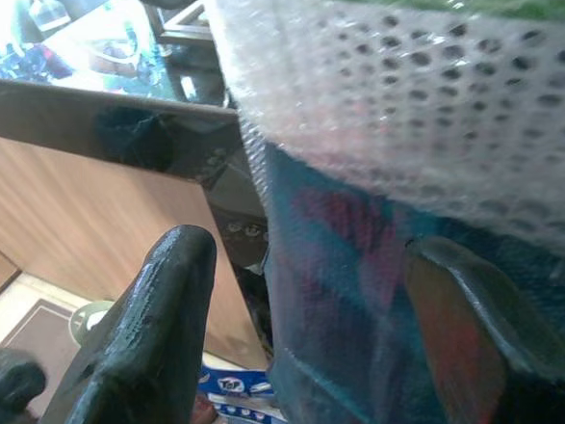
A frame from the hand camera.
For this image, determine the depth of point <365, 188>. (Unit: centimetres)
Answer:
About 14.9 centimetres.
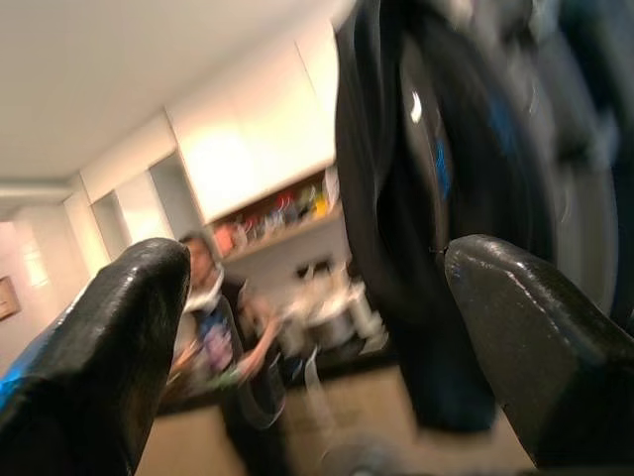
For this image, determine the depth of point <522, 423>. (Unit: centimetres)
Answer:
About 7.3 centimetres.
